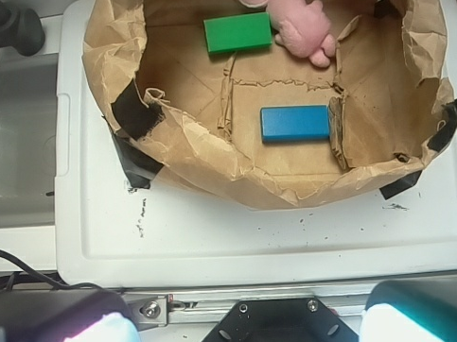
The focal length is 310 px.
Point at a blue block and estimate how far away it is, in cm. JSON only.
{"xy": [294, 123], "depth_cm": 28.5}
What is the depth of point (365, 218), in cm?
28.8
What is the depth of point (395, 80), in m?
0.291
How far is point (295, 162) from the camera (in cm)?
29.3
